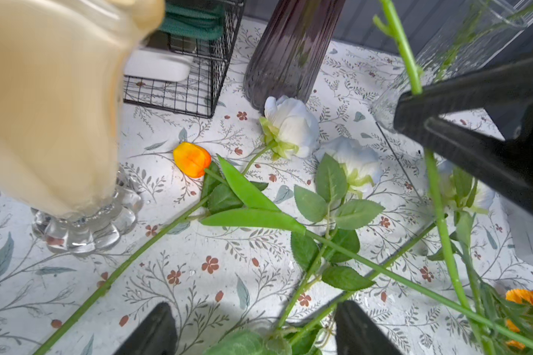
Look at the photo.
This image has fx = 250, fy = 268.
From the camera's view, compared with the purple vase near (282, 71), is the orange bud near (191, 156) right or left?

left

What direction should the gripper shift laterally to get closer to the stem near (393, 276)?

right

